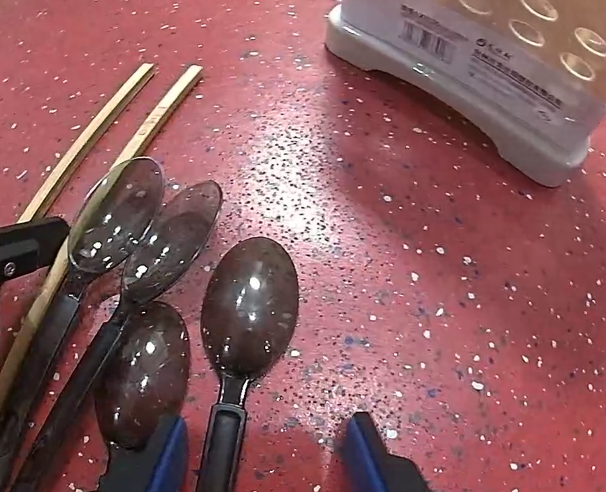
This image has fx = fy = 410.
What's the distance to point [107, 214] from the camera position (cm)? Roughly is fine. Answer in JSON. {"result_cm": 13}
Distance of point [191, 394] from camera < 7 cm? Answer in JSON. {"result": false}
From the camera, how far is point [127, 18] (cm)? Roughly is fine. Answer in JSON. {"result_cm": 23}
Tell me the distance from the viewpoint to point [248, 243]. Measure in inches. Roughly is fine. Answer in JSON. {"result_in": 6}
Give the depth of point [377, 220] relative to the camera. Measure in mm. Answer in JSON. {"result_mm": 157}
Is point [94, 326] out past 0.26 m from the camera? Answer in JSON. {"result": false}
